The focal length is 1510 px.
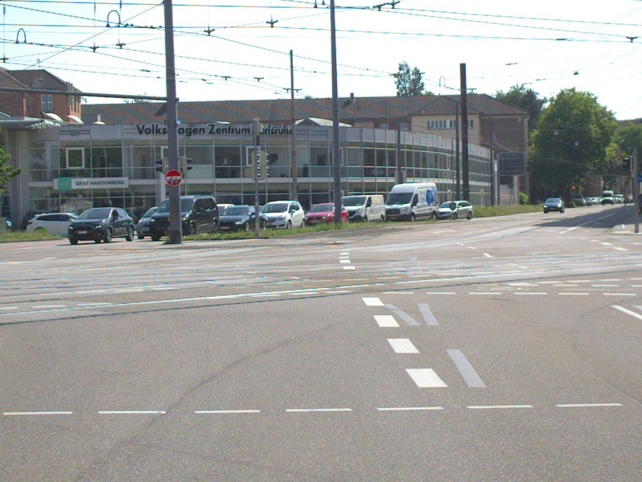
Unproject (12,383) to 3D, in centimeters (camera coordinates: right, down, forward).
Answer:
(-270, 123, 1319)

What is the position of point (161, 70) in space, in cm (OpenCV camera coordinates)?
(-545, -579, 5166)

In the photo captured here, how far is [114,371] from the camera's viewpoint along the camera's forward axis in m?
14.2

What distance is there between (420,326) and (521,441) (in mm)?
8738

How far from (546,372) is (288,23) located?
69.2 feet

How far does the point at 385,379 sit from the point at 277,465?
15.1 feet

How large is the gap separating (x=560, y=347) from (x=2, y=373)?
19.8ft

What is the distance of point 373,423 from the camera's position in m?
10.9

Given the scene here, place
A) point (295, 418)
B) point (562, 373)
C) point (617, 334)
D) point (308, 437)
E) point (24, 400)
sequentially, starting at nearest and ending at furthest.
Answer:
point (308, 437), point (295, 418), point (24, 400), point (562, 373), point (617, 334)

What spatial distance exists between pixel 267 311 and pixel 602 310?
4.63 m

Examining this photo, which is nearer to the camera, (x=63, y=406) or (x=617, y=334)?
(x=63, y=406)

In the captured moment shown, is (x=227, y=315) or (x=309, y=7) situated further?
(x=309, y=7)

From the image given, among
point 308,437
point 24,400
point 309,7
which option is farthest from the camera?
point 309,7

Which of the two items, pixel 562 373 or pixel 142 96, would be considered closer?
pixel 562 373

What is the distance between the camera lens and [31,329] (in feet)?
59.9

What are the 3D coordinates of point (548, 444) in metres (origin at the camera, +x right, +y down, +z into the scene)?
(1.49, 1.32, 9.96)

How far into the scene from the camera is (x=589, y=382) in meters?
13.4

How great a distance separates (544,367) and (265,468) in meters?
6.20

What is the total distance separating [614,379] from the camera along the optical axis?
44.6 feet

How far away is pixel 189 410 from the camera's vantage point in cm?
1152

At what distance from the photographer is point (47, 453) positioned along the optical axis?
31.1 feet

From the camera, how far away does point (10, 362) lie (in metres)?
14.9

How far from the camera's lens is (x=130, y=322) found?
19058 mm
